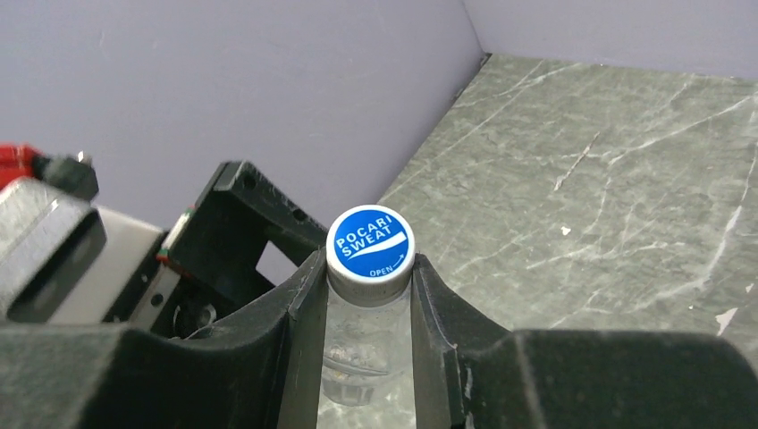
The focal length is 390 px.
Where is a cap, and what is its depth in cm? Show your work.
Pixel: (369, 237)
Edge pixels: (370, 205), (370, 306)
Size in pixels = 306 - 205 = 101 px
Actual size: about 3.5 cm
Depth = focal length * actual size / size in pixels = 390 * 3.5 / 101 = 13.5 cm
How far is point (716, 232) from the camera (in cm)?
40.5
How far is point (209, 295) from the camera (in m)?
0.20
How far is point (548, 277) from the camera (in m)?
0.48
